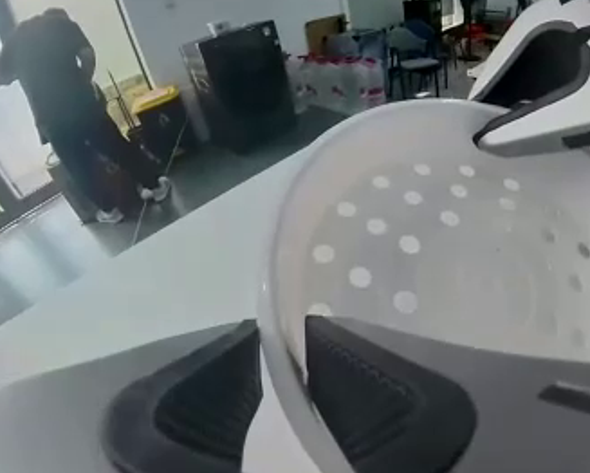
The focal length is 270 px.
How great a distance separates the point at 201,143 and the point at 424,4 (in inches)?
129.90

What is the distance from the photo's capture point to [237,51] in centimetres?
145.8

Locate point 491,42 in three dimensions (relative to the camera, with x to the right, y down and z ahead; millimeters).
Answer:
(3465, -3111, 3339)

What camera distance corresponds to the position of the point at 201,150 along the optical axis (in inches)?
81.47

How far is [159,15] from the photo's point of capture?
5.109 ft

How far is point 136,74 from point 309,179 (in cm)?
268.5

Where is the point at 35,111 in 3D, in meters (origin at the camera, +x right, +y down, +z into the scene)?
(-1.332, -0.577, 0.940)

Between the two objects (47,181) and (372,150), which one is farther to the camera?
(47,181)

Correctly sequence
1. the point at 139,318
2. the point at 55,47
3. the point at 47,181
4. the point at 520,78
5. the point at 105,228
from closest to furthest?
the point at 520,78, the point at 139,318, the point at 55,47, the point at 105,228, the point at 47,181

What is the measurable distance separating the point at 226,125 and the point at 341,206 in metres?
1.83

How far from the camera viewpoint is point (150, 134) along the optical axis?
70.76 inches

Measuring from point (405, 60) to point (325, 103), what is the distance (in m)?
1.19

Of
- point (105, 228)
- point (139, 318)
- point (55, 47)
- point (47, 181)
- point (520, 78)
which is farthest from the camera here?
point (47, 181)

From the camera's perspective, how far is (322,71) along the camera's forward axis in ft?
6.79

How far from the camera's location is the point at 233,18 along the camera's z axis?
1.88 metres

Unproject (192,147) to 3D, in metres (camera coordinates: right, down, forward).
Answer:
(-0.872, -0.736, 2.104)

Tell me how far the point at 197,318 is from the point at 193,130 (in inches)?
88.39

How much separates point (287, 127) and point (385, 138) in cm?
204.4

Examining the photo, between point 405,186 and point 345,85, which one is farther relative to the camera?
point 345,85

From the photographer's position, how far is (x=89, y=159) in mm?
1283

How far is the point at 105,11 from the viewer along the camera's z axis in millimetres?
1462

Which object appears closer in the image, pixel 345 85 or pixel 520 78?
pixel 520 78

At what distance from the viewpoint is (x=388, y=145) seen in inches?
5.87
